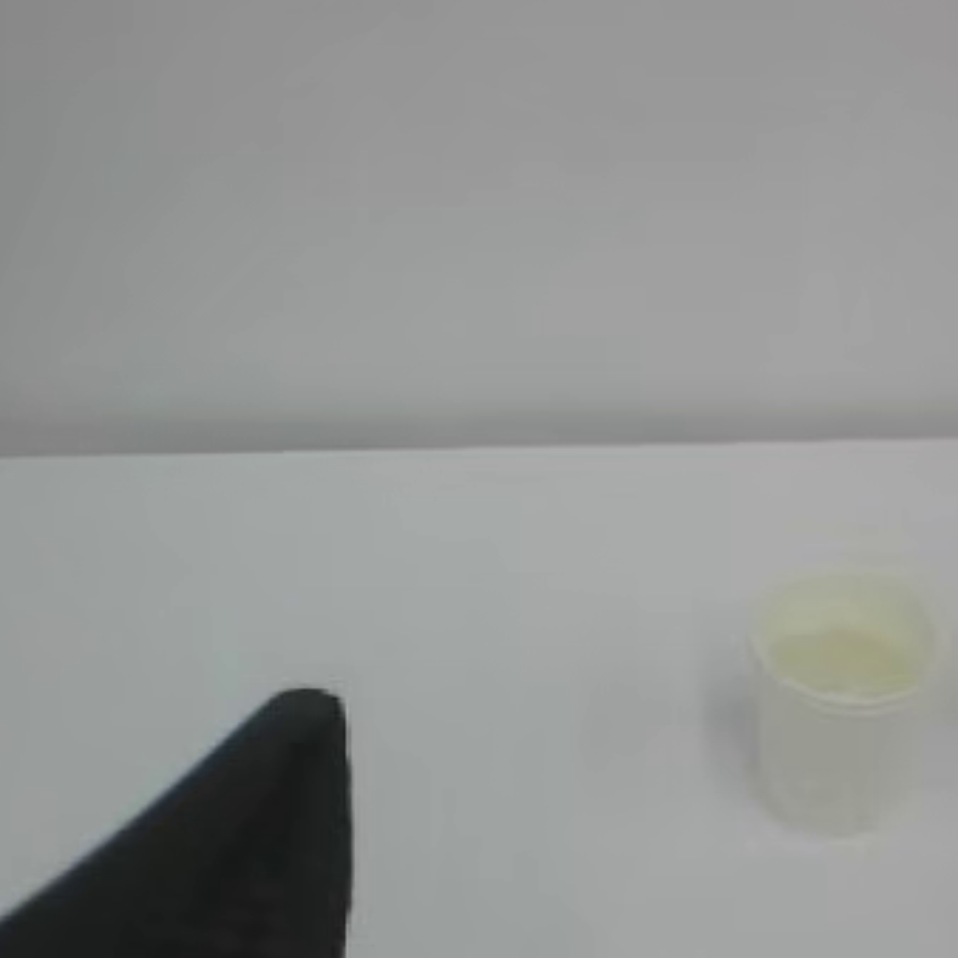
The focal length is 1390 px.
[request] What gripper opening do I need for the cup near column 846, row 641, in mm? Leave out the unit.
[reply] 58
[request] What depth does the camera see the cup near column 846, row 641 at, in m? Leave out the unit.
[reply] 0.538
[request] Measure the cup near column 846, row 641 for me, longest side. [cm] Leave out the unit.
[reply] 10.0
